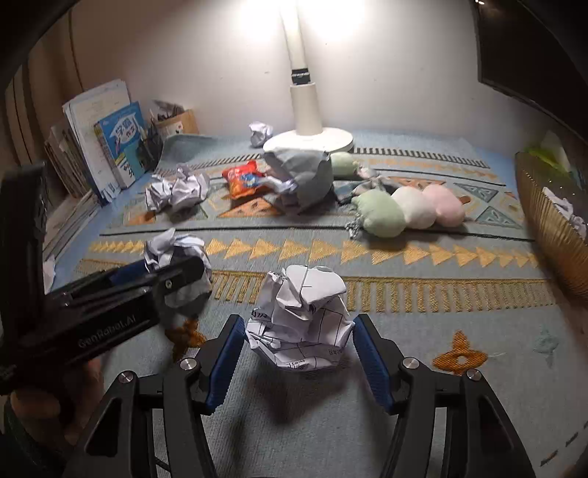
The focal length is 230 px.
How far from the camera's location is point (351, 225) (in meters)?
0.20

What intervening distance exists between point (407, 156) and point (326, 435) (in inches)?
14.17

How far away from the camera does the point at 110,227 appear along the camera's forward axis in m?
0.30

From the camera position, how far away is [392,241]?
0.601ft

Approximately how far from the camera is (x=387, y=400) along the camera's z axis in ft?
0.20

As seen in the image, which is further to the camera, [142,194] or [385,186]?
[142,194]

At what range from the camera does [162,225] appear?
0.860 ft

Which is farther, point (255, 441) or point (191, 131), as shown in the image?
point (191, 131)

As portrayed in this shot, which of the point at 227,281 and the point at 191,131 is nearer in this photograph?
the point at 227,281

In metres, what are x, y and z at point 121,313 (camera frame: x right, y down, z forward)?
(-0.077, 0.023, 0.076)

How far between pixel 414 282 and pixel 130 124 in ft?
2.18

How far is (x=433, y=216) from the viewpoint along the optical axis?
6.63 inches

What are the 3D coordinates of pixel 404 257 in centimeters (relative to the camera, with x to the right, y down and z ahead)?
(8.7, -0.3, 17.0)

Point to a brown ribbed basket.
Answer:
[548, 232]

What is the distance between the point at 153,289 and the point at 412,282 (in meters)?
0.17

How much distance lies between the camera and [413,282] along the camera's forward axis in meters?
0.15

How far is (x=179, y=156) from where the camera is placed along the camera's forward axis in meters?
0.41

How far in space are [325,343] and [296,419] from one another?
49 millimetres
